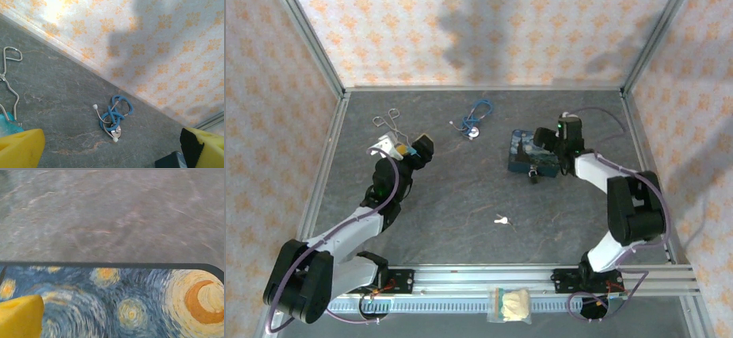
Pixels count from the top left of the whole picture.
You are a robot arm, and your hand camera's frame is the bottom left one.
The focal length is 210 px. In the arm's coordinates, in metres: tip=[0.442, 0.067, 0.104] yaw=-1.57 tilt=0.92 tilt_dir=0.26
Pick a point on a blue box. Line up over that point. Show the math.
Blue box: pixel (125, 309)
Spot straight below the gripper: (149, 307)
Error right in the picture ≈ -0.014 m
Error up in the picture ≈ 0.000 m
Picture right, in the arm's axes = (cos(yaw), sin(yaw)) = (cos(-1.57), sin(-1.57)) = (0.001, -1.000)
Picture up, in the arm's axes = (-sin(yaw), cos(yaw)) = (1.000, 0.001)
Move = error right × picture right + error up × picture up = -0.014 × (0.001, -1.000) + 0.000 × (1.000, 0.001) = (0.000, 0.014) m
New position = tip + move = (0.442, 0.067) + (0.000, 0.014) = (0.442, 0.081) m
Length of the move = √(0.000² + 0.014²) = 0.014 m
Lined up to begin with (within 0.02 m)? 0.014 < 0.02, so yes
